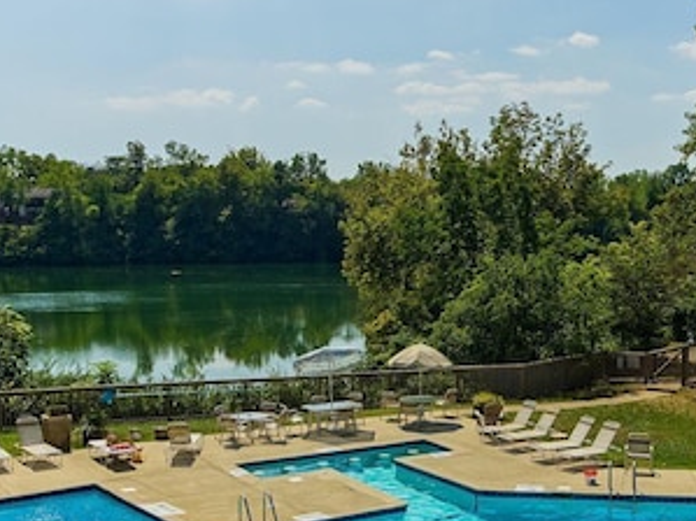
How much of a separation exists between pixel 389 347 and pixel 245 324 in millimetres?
23456

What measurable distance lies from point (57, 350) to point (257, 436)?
27.0m

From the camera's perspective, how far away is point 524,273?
25682 mm

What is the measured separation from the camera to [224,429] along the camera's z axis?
65.3 feet

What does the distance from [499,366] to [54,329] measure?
34.2m

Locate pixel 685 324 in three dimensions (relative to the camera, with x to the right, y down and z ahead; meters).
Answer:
(10.68, 2.02, 29.38)

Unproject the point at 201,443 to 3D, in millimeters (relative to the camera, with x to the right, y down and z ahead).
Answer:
(-2792, 3512, 18284)

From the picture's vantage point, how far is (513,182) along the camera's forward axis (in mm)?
35492

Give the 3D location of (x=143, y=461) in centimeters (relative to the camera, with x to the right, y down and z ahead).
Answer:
(-365, 362, 1716)

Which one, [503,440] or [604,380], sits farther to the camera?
[604,380]

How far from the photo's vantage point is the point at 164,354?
43177 millimetres

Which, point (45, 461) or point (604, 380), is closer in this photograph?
point (45, 461)

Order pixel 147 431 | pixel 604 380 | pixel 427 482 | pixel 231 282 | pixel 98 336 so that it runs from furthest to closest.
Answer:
pixel 231 282 > pixel 98 336 > pixel 604 380 > pixel 147 431 > pixel 427 482

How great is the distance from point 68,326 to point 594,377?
1362 inches

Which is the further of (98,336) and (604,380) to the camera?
(98,336)

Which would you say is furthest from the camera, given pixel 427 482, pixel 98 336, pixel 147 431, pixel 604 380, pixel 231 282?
pixel 231 282

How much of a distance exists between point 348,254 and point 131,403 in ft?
74.2

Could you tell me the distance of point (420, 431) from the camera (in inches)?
770

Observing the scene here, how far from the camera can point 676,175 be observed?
76845 millimetres

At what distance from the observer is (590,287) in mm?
27661

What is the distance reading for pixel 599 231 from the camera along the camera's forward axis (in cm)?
6837

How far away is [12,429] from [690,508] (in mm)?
13182

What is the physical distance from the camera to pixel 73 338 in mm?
48004
